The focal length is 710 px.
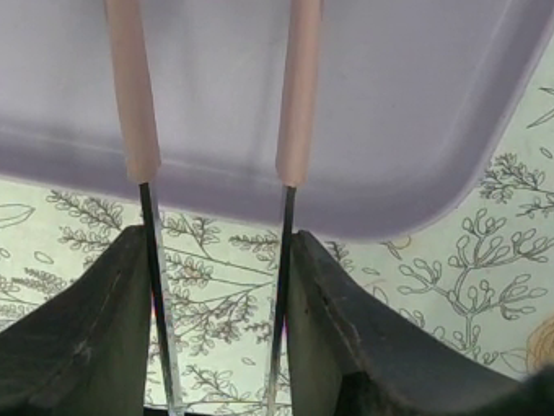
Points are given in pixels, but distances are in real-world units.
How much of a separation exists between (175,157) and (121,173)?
0.02m

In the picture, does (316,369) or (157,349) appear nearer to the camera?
(316,369)

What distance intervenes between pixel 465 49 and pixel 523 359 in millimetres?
136

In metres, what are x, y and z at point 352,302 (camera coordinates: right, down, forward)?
(0.010, 0.013, 0.101)

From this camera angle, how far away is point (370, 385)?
6.8 cm

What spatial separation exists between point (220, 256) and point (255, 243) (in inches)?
0.50

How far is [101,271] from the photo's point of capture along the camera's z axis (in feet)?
0.36

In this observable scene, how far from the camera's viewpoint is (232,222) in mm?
220

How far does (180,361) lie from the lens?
26.9 cm

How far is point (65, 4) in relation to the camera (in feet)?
0.60

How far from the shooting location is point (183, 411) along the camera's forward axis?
0.935 feet

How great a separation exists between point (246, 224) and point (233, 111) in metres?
0.04

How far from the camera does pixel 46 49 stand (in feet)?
0.63

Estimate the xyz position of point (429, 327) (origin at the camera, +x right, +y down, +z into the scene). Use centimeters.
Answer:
(5.5, 4.3, 26.8)

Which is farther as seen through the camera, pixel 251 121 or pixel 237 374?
pixel 237 374

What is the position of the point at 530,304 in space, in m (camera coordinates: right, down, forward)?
(0.091, 0.034, 0.265)

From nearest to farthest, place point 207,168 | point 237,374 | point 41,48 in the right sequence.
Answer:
point 41,48 < point 207,168 < point 237,374

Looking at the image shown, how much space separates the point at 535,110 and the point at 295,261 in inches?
5.14

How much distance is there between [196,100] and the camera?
0.20 meters

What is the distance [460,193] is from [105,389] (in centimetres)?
15.9

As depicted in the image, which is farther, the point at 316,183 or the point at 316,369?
the point at 316,183

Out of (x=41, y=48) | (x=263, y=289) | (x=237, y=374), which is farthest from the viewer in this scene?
(x=237, y=374)

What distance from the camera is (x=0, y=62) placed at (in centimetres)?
19.3
